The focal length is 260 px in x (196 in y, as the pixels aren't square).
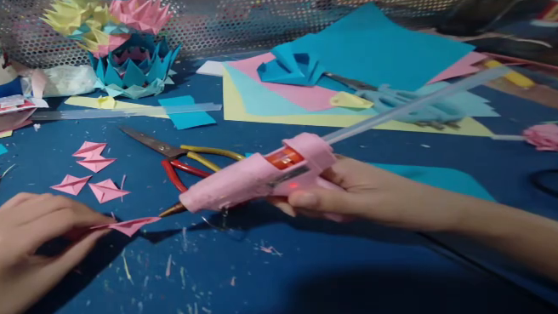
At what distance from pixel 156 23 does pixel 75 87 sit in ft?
0.617

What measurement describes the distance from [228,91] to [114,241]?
34.7 cm

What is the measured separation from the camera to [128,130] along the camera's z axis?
32.8 centimetres

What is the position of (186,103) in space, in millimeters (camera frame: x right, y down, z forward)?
(-121, -107, 410)

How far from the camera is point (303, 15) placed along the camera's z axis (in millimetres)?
729

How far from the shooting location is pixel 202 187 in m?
0.191

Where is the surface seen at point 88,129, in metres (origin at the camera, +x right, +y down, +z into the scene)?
(-0.239, -0.044, 0.312)

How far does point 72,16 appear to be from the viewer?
265 mm

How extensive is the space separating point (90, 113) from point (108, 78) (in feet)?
0.270

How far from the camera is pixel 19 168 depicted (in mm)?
229

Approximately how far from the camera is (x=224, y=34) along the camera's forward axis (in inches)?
23.53

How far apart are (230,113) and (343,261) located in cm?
24.8

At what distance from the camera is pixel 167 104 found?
395 mm

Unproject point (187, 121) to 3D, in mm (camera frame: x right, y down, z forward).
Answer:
(-109, -61, 373)

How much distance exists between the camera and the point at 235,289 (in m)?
0.243

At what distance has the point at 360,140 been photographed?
42.4cm
